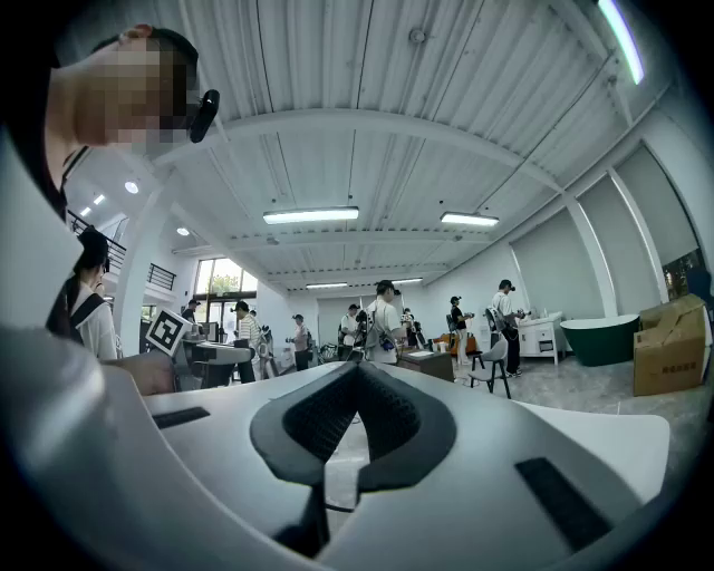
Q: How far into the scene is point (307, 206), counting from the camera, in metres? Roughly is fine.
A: 2.3m
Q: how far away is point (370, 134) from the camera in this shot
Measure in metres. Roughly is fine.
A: 1.4m
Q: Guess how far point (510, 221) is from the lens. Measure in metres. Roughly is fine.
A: 2.8m
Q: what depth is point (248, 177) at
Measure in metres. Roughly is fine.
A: 1.6m
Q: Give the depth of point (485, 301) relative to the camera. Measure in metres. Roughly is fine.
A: 3.9m
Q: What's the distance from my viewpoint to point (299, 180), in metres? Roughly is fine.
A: 1.8m
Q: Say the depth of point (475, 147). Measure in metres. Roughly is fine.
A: 1.3m
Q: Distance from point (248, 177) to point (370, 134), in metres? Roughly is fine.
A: 1.5m
